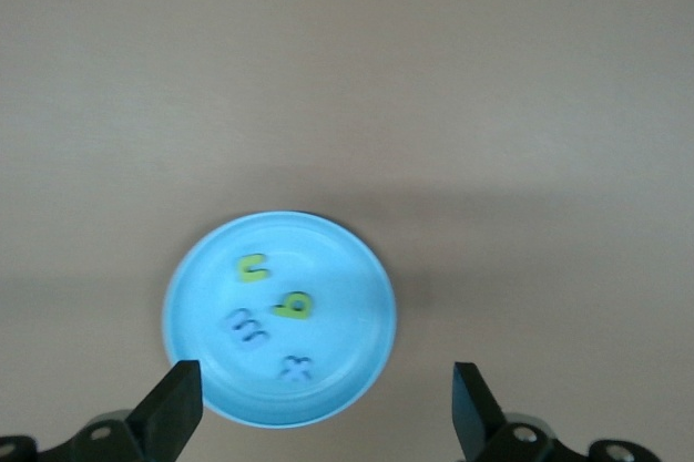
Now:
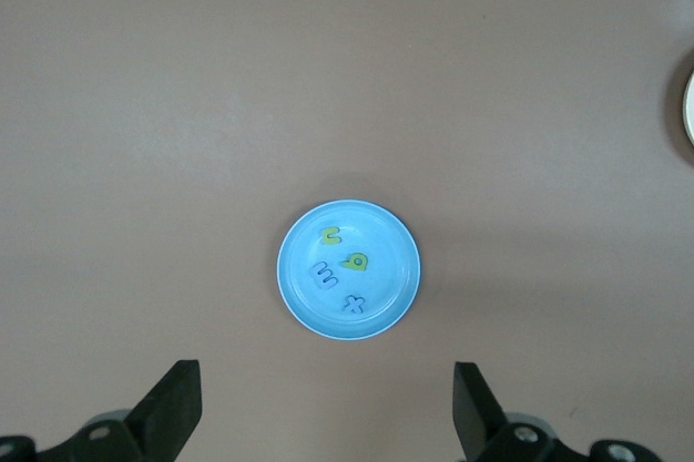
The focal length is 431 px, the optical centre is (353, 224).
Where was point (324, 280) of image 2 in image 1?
[245, 338]
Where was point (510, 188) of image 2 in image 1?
[521, 180]
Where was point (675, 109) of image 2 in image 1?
out of view
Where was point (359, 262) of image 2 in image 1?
[300, 305]
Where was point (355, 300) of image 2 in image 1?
[297, 364]
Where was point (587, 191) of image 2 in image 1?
[626, 179]
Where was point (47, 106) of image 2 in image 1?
out of view
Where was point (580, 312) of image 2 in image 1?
[617, 350]
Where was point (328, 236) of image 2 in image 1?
[248, 269]
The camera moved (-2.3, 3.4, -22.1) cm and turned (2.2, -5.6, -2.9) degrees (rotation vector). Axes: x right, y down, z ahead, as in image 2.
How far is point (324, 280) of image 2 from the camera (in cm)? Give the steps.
Match in image 1: (245, 338)
Lens distortion: small
Corrected for the turn = (245, 338) rotated by (-2.2, 5.6, 2.9) degrees = (282, 349)
Disparity in y = 349 - 280 = 69 px
Pixels from centre = 349 - 224 = 125 px
Depth = (focal length * move down - pixels from centre * move ahead) / disparity = (431 * 3.4 - 125 * (-22.1)) / 69 = (1465.4 - (-2762.5)) / 69 = 4227.9 / 69 = 61.3 cm
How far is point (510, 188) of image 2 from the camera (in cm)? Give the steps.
Match in image 1: (521, 180)
Lens distortion: small
Corrected for the turn = (521, 180) rotated by (-2.2, 5.6, 2.9) degrees = (573, 205)
Disparity in x = 573 - 510 = 63 px
Pixels from centre = 573 - 353 = 220 px
Depth = (focal length * move right - pixels from centre * move ahead) / disparity = (431 * (-2.3) - 220 * (-22.1)) / 63 = (-991.3 - (-4862)) / 63 = 3870.7 / 63 = 61.4 cm
